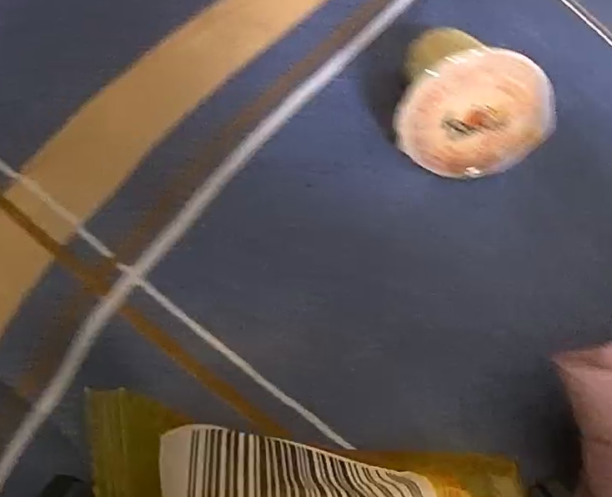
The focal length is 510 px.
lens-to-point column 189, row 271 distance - 124 mm.
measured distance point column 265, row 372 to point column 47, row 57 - 113 mm.
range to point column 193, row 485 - 81 mm.
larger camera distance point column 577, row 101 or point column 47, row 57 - Point column 577, row 101.
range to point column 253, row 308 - 125 mm.
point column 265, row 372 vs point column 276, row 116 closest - Point column 265, row 372.
